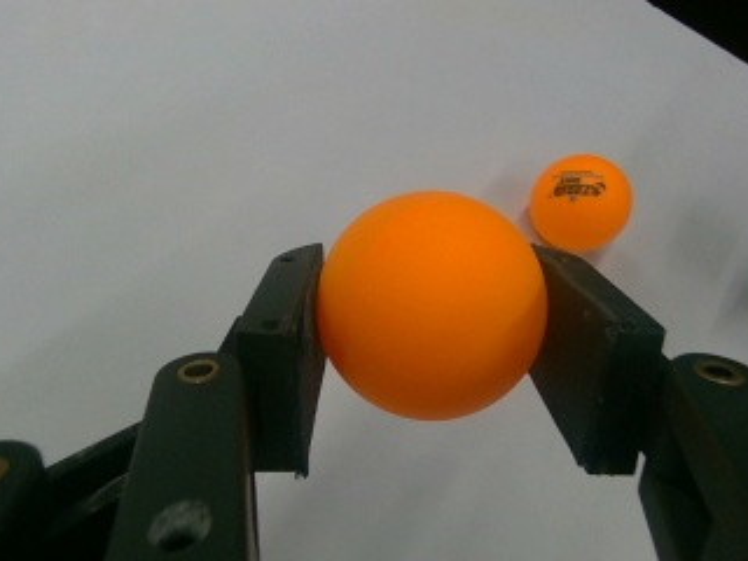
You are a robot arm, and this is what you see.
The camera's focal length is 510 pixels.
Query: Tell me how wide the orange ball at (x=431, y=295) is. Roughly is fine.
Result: Maybe 4 centimeters.
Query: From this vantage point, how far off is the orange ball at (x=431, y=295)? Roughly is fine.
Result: It's 8 centimeters away.
